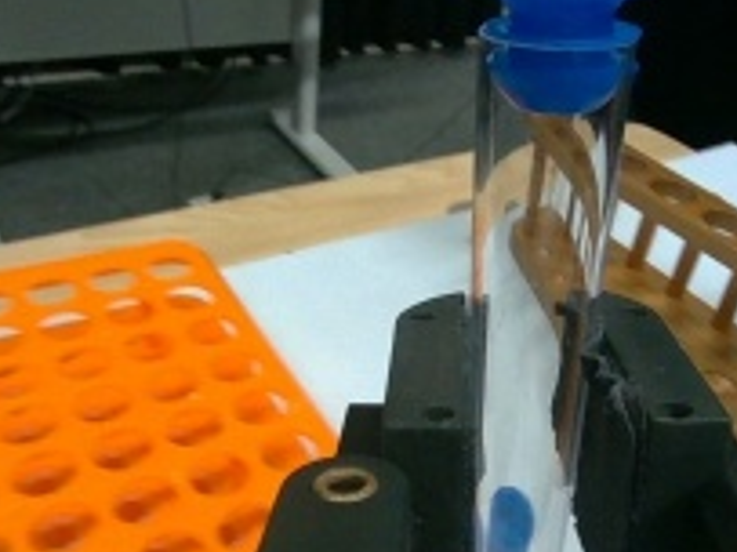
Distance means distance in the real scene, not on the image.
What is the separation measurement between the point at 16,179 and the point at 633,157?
1.61 metres

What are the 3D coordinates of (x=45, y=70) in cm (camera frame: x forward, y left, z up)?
(211.6, 80.5, 51.1)

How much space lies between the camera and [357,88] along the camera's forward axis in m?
2.34

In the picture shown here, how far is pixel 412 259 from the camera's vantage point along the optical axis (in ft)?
1.44

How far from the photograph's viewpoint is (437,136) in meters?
2.13

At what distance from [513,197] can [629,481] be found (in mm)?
29

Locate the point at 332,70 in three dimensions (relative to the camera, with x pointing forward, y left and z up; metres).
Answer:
(2.443, 0.100, 0.611)

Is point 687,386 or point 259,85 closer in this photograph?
point 687,386

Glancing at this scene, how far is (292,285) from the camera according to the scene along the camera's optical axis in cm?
41.0

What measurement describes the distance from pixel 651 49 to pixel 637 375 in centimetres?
148.9

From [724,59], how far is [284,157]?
3.374 feet

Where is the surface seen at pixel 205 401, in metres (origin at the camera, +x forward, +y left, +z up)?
(0.267, 0.054, -0.042)

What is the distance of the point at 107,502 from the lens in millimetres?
229

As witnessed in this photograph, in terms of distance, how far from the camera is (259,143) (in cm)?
198.4

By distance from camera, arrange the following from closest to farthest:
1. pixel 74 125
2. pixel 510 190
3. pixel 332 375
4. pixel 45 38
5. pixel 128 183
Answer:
pixel 510 190 → pixel 332 375 → pixel 45 38 → pixel 128 183 → pixel 74 125

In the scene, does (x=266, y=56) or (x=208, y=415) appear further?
(x=266, y=56)

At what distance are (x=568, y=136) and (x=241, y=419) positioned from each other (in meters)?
0.22

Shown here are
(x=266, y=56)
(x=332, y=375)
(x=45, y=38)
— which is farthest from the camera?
(x=266, y=56)

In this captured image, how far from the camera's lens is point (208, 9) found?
173.6 cm

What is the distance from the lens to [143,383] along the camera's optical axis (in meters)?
0.27

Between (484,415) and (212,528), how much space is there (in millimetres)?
165

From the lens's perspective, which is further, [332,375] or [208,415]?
[332,375]

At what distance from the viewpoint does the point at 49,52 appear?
1.64 m
